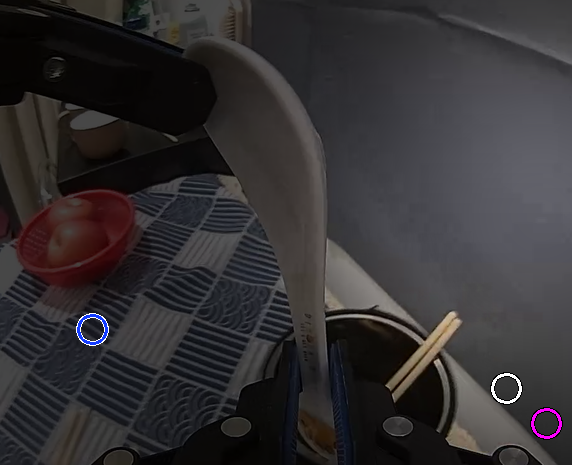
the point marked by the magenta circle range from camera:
26 centimeters
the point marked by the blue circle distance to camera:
39 centimeters
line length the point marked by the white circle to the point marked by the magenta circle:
6 centimeters
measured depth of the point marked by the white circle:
30 centimeters
